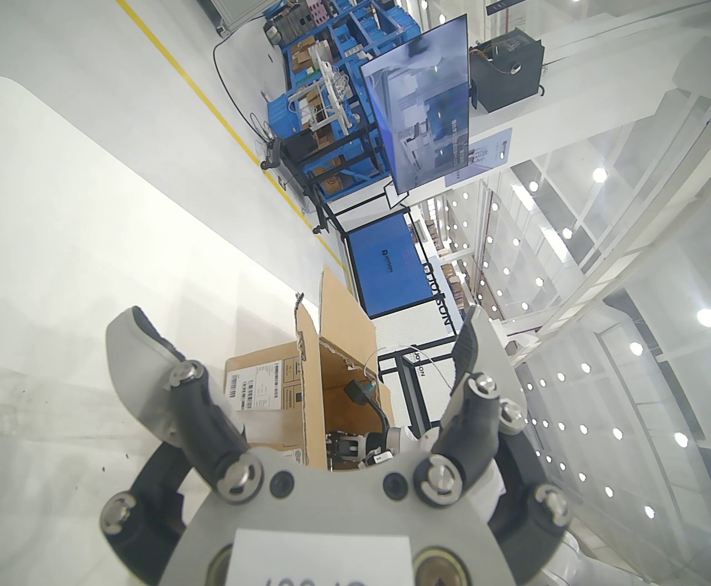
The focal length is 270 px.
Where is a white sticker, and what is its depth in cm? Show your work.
Pixel: (255, 387)
Endpoints: (253, 366), (254, 409)
Apparent size = √((254 − 253)² + (409 − 366)²) = 43 px
Actual size ≈ 5.6 cm
Depth = focal length × actual size ÷ apparent size = 270 × 5.6 ÷ 43 = 35.2 cm
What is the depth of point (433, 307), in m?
3.31
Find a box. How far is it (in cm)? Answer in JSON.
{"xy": [290, 385], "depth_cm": 32.5}
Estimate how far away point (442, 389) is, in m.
2.99
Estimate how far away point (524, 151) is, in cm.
324.4
